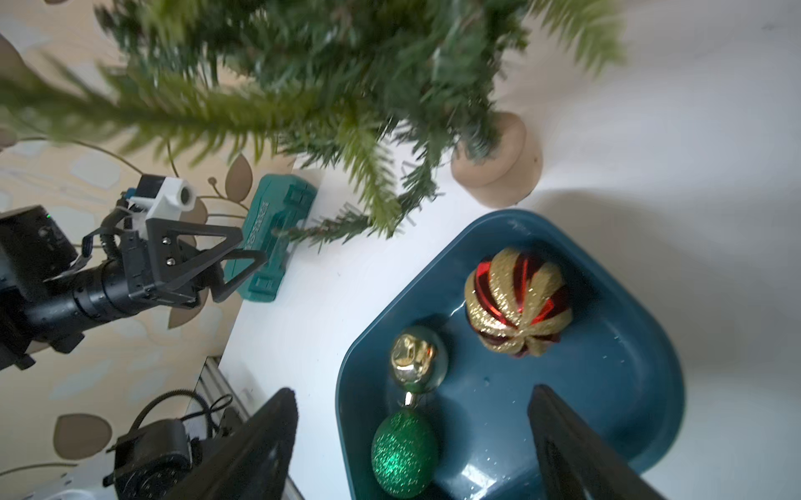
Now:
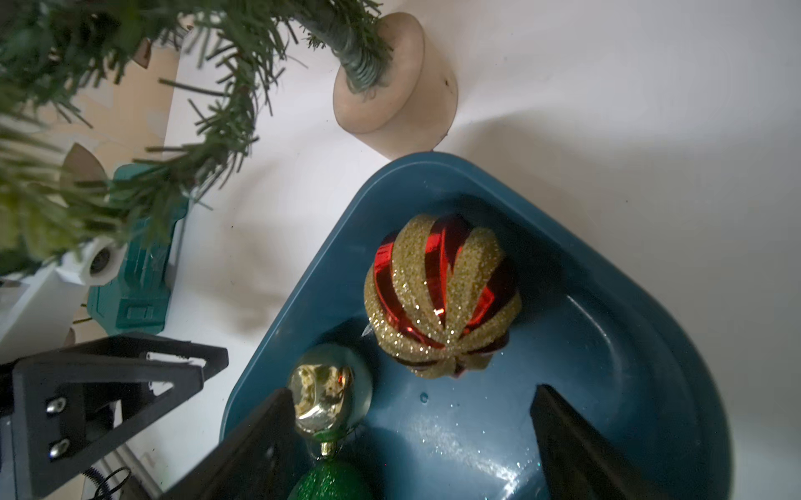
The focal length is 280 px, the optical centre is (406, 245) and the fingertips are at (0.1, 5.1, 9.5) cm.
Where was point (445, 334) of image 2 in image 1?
[520, 321]
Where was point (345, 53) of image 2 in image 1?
[471, 138]
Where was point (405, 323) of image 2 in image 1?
[495, 309]
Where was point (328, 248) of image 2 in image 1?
[440, 259]
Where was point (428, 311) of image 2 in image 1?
[512, 304]
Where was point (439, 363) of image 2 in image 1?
[512, 340]
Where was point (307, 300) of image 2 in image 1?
[413, 293]
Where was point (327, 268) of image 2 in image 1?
[436, 272]
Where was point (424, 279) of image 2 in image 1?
[511, 285]
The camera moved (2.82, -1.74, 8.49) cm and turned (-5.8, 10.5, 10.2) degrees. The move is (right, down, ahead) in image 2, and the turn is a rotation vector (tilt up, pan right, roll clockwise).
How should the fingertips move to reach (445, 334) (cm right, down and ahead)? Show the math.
Match in image 1: (520, 321)
Lens distortion: small
With the camera's turn undone = (520, 321) rotated by (5.8, -10.5, -10.2) degrees = (471, 273)
Shift in y = 273 - 334 = -61 px
Pixels from centre = 273 - 245 = 28 px
Depth = (focal length × move down - pixels from centre × move ahead) / shift = (280 × (-1.74) - 28 × 8.49) / (-61) = (-487.2 - 237.72) / (-61) = -724.92 / (-61) = 11.9 cm
Right of the camera ≈ 1.7 cm
Down from the camera ≈ 3.5 cm
From the fingertips = (right, down, depth) - fingertips = (1.7, 3.5, 11.9) - (0.1, 5.1, 9.5) = (1.6, -1.6, 2.4) cm
Would closing now pinch that exact spot? no
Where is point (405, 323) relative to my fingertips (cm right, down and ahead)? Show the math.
Match in image 1: (495, 309)
Lens distortion: small
With the camera's turn undone = (495, 309) rotated by (5.8, -10.5, -10.2) degrees = (447, 266)
Shift in y = 266 - 323 = -57 px
Pixels from centre = 266 - 245 = 21 px
Depth = (focal length × move down - pixels from centre × move ahead) / shift = (280 × (-1.74) - 21 × 8.49) / (-57) = (-487.2 - 178.29) / (-57) = -665.49 / (-57) = 11.7 cm
Right of the camera ≈ -0.1 cm
Down from the camera ≈ 3.1 cm
From the fingertips = (right, down, depth) - fingertips = (-0.1, 3.1, 11.7) - (0.1, 5.1, 9.5) = (-0.2, -2.0, 2.2) cm
Would closing now pinch that exact spot? no
